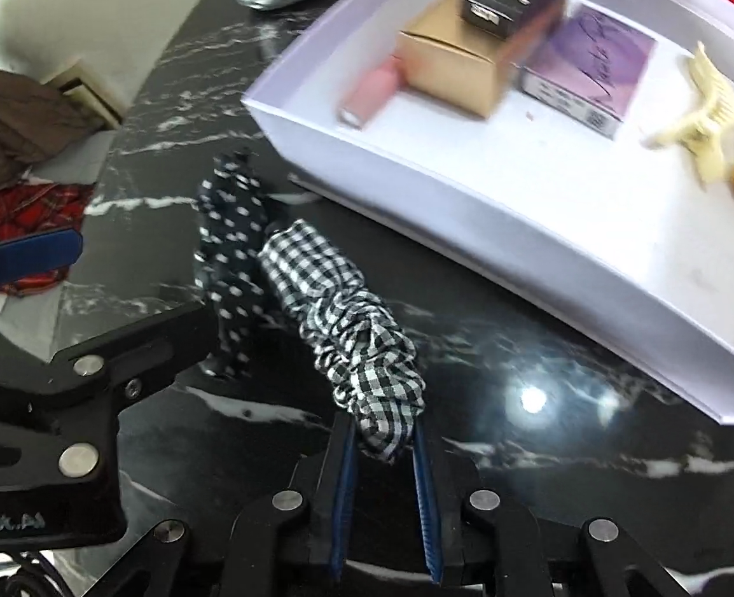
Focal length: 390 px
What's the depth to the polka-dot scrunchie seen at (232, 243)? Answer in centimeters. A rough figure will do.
Somewhere near 15 centimeters.

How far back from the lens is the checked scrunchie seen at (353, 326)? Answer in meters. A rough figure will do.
0.12 meters from the camera.

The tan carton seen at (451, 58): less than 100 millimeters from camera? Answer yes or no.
no

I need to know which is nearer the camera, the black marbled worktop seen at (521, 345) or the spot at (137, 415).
Closer: the black marbled worktop seen at (521, 345)

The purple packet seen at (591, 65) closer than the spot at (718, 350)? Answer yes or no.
no

